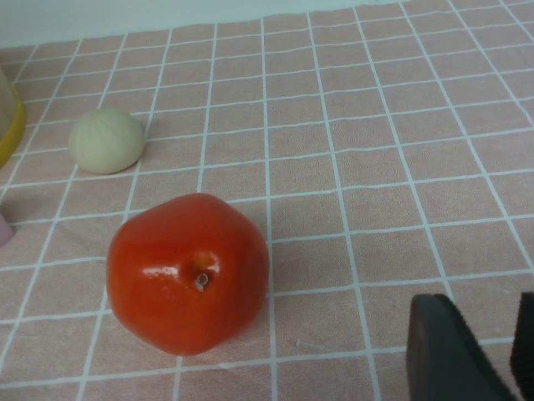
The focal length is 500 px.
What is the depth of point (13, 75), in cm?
50.4
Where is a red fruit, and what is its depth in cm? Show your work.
Position in the image: (186, 272)
Opposite edges: (113, 312), (262, 237)
Span in pixels = √((262 − 113)² + (312 − 237)²) = 167 px
Real span ≈ 7.8 cm
Distance = focal length × real span / span in pixels = 500 × 7.8 / 167 = 23.4 cm
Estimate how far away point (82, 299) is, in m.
0.297
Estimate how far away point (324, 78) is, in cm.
45.0
